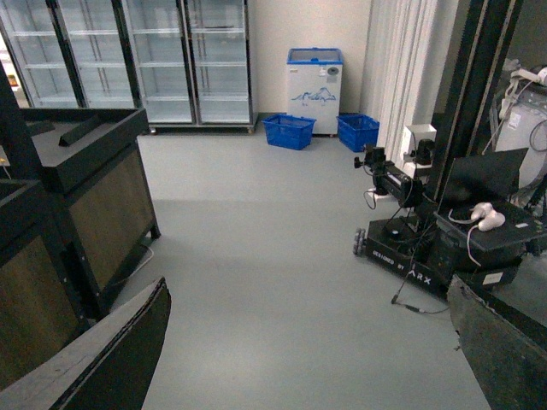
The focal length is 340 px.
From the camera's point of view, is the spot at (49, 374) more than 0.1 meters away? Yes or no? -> no
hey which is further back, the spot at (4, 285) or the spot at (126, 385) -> the spot at (4, 285)
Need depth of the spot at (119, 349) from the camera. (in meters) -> approximately 0.076 meters
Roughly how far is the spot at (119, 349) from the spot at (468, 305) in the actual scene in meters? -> approximately 0.088 meters
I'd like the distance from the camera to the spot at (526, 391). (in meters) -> approximately 0.074 meters
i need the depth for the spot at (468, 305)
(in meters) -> approximately 0.090 meters
